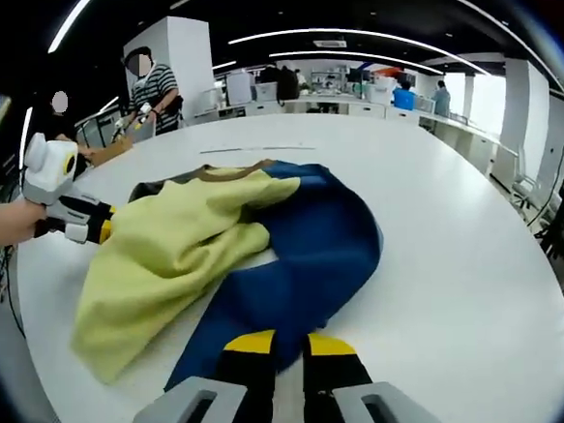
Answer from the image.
Need the camera-distance difference: the spot at (379, 107) minus the spot at (190, 232). A rough figure will do.
65 inches
Need the camera-distance difference: the spot at (165, 96) minus the spot at (134, 302). A rough figure will do.
43 inches
How far does the spot at (429, 274) lie from the point of view of this shot? A rough figure will do.
5 inches
Depth-wise, which is further back, the spot at (374, 264) or the spot at (354, 242)?
the spot at (354, 242)
